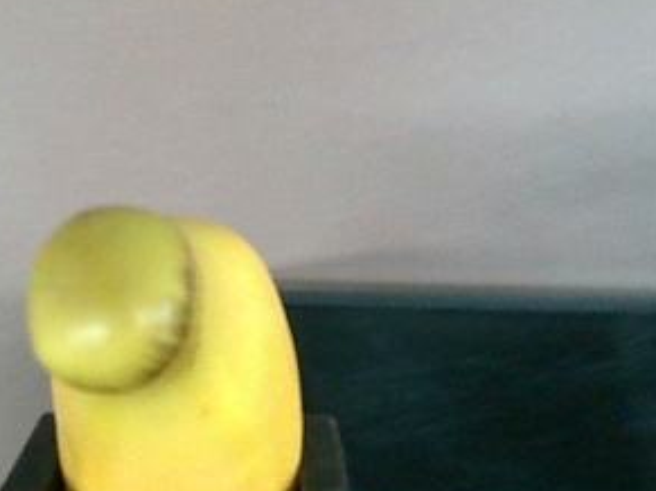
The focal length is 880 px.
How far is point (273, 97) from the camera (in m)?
0.345
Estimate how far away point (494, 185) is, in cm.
34.9
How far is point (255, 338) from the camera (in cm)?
12.8
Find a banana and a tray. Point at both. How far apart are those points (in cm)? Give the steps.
Banana: pixel (170, 433), depth ≈ 12.4 cm
Tray: pixel (639, 467), depth ≈ 34.3 cm
Offset in the image plane ≈ 18.7 cm
Depth offset = 34.3 - 12.4 = 21.9 cm
Total distance = sqrt(offset in the image plane^2 + depth offset^2) = sqrt(18.7^2 + 21.9^2) = 28.8 cm
